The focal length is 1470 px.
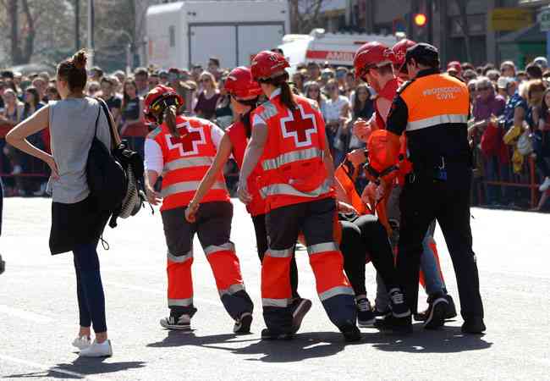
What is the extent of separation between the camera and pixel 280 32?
114 feet

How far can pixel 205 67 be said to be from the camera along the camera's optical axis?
3494 cm

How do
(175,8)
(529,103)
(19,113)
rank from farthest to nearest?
1. (175,8)
2. (19,113)
3. (529,103)

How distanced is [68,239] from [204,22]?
2662 centimetres

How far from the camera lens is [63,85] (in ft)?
28.3

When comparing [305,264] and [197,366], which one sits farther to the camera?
[305,264]

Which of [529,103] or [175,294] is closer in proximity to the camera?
[175,294]

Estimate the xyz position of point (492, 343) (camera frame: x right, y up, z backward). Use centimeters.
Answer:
(131, -92, -887)

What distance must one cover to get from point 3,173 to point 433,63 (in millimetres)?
17018

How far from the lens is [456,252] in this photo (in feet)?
30.9

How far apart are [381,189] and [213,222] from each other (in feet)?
3.85

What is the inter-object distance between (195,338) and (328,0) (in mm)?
48911

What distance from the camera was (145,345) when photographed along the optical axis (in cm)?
912

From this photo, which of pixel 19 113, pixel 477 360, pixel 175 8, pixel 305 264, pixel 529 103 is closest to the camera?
pixel 477 360

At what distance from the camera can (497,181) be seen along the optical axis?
20234 millimetres

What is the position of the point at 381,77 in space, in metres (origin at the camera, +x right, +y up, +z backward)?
(0.70, 0.75, -9.76)

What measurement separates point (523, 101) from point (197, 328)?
10173mm

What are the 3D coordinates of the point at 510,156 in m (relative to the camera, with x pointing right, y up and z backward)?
(3.19, 0.46, -19.94)

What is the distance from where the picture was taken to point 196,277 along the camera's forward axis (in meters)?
12.6

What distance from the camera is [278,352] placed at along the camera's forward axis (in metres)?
8.78

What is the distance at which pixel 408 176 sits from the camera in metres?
9.39

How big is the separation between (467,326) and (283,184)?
57.6 inches

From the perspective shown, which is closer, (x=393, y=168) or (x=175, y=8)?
(x=393, y=168)
